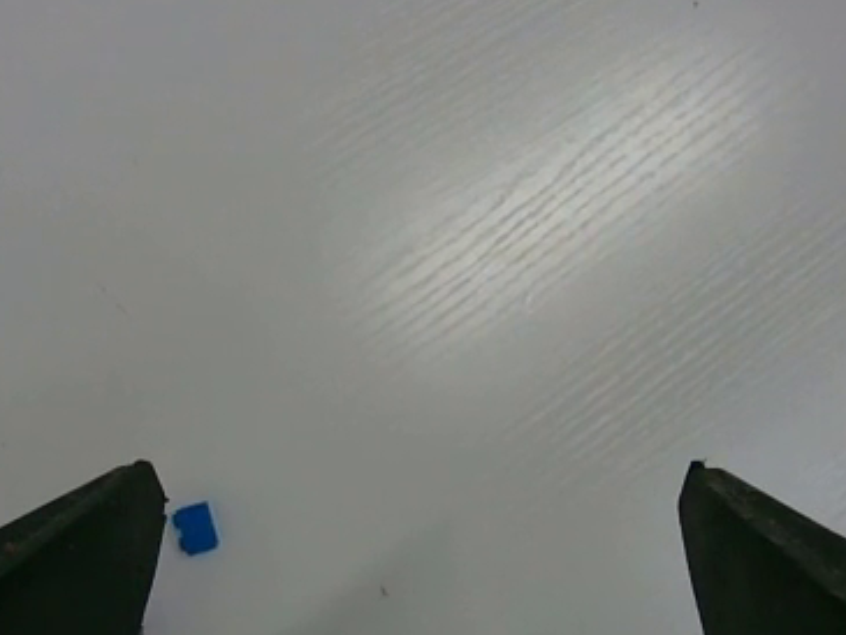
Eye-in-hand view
**What's the horizontal offset of the small blue brick at (195, 520) from the tool tip in this view?**
left 7.9 cm

**Looking down the gripper's axis, how far ahead of the tips is the small blue brick at (195, 520)?**
7.4 cm

